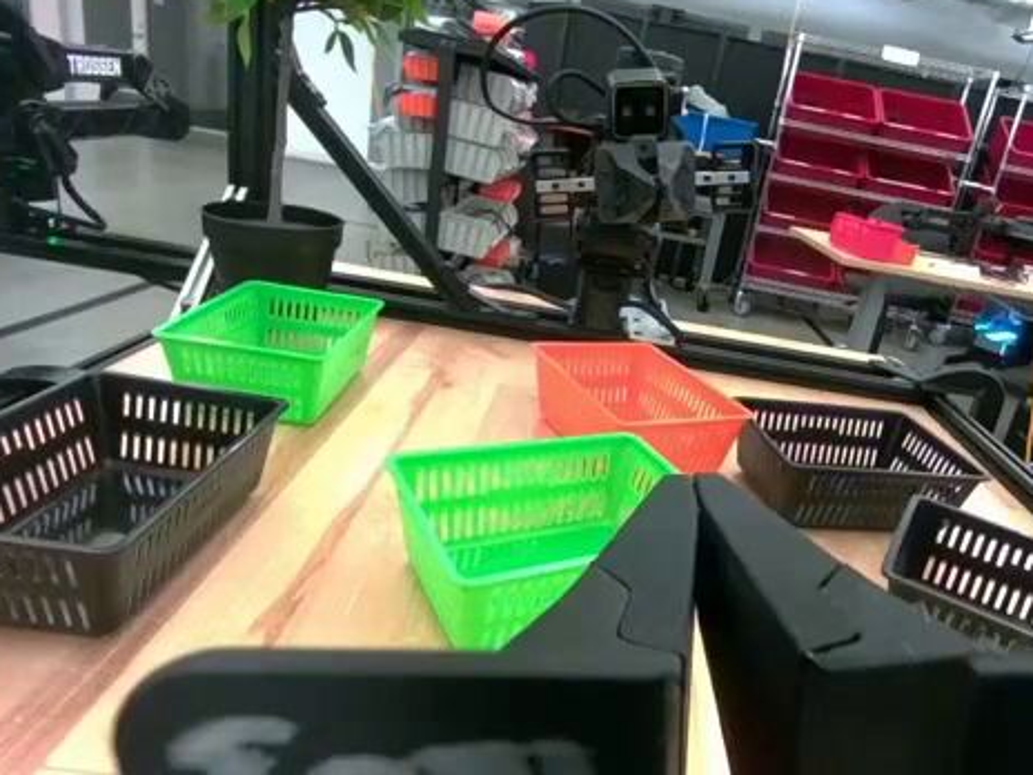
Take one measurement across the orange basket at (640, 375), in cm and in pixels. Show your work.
Physical size ≈ 15.9 cm
Edges: (537, 370), (740, 429)
Size in pixels = √((740 − 537)² + (429 − 370)²) = 211 px
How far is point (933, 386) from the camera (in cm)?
75.8
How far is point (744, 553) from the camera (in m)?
0.078
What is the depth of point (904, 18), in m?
3.956
